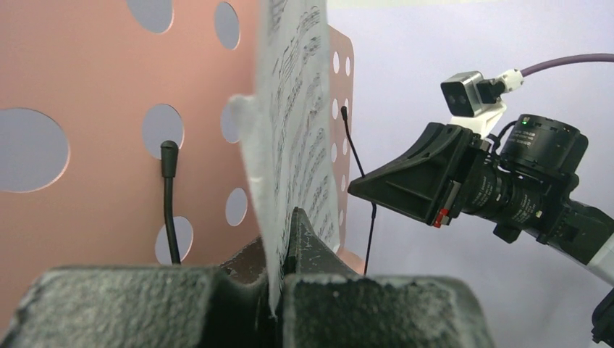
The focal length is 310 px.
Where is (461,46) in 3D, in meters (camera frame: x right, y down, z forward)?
(0.334, -0.278, 0.667)

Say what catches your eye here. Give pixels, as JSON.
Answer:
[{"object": "pink music stand", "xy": [95, 72]}, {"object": "sheet-music page", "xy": [289, 109]}]

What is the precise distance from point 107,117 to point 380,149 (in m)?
0.723

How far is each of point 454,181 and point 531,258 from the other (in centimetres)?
55.7

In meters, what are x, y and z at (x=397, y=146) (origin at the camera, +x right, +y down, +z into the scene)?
(0.219, -0.070, 0.754)

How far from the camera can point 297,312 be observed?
3.1 centimetres

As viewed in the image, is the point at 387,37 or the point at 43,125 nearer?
the point at 43,125

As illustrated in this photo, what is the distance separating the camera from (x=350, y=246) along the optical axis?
860 mm

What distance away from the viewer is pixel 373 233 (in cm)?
82.5

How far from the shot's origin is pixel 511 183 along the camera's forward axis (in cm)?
32.2

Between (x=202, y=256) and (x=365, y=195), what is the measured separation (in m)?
0.201

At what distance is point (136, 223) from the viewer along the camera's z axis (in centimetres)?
10.5

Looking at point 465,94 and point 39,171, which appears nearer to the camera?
point 39,171

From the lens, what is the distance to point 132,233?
0.104 meters

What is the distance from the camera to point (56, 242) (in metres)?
0.084

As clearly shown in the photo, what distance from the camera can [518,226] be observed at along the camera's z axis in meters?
0.336

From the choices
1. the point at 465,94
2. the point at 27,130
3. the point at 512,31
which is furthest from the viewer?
the point at 512,31

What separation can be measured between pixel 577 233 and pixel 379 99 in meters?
0.498
